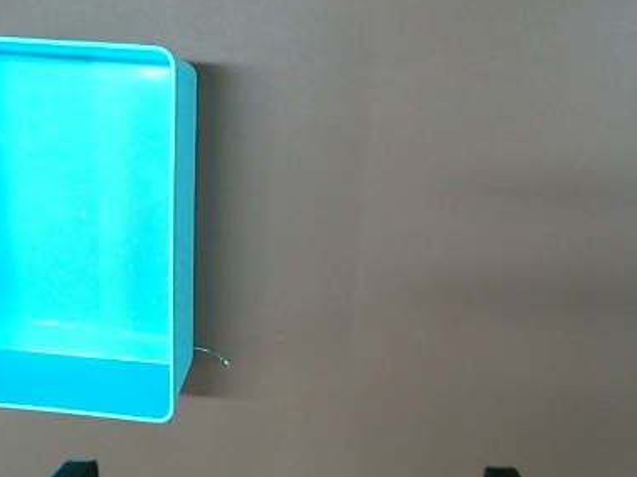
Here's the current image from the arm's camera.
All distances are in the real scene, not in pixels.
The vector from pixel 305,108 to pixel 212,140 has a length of 9 cm.
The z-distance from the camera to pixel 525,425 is 66 cm.
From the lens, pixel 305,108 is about 61 cm away.
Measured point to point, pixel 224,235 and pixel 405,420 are 27 cm apart.
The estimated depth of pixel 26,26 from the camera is 61 cm.
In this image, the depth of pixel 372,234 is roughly 63 cm.
